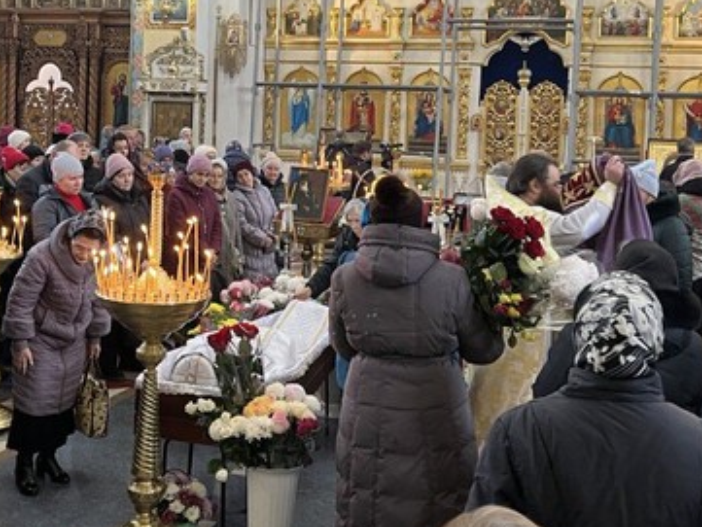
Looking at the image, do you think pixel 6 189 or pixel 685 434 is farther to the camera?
pixel 6 189

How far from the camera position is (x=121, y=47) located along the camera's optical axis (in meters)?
21.9

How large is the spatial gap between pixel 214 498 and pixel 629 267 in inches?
121

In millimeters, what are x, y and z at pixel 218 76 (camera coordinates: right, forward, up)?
(-2271, 20034, 3206)

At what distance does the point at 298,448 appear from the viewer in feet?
17.6

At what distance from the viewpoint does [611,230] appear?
247 inches

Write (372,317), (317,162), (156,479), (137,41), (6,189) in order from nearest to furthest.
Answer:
(372,317) < (156,479) < (6,189) < (317,162) < (137,41)

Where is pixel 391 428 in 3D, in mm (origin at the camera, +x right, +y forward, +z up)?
(150, 4392, -615)

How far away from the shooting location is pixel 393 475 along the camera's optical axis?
4403 millimetres

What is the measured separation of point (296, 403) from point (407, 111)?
1552 cm

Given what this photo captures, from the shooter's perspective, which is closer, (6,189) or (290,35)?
(6,189)

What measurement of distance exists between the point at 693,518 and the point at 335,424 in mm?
5495

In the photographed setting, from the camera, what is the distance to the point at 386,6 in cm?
2094

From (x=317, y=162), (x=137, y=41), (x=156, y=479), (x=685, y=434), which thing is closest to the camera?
(x=685, y=434)

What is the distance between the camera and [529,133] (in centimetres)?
2022

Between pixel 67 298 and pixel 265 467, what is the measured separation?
1.72 meters

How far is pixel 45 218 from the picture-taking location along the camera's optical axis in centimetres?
784

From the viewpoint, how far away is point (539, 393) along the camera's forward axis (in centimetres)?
427

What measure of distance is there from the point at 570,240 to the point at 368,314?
2.09 metres

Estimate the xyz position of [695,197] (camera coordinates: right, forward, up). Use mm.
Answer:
(2437, 8569, 470)

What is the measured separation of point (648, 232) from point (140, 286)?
2.88 m

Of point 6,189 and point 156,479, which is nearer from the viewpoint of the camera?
point 156,479

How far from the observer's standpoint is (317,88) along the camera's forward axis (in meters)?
20.3
